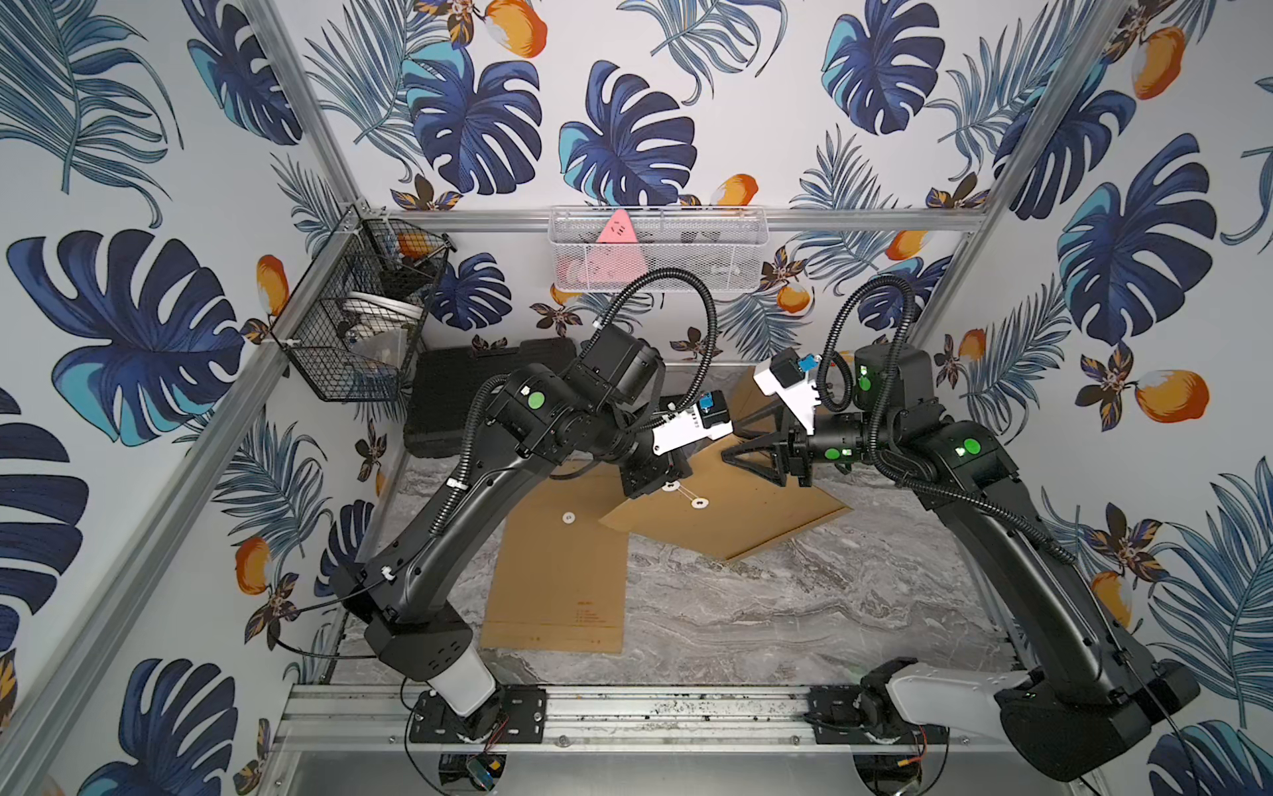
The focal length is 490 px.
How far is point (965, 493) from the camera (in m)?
0.435
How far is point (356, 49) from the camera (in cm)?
75.3
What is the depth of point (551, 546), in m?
0.937
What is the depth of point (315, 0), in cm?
70.8
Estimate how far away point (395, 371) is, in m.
0.753
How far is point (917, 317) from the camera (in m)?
1.154
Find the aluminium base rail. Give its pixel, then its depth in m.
(617, 717), 0.773 m
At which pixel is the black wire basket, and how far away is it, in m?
(344, 336), 0.858 m
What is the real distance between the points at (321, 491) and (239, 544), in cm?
18.8
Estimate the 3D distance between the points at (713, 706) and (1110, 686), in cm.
52.3
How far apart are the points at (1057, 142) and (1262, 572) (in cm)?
68.0
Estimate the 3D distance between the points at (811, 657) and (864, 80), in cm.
93.5
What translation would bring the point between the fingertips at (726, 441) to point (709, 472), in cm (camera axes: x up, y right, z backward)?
-4.1, -2.0, -1.5
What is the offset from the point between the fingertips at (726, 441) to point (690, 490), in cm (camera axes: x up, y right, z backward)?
-6.8, -4.0, -4.4
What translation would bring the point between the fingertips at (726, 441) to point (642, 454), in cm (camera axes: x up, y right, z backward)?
-1.1, -10.5, 8.0
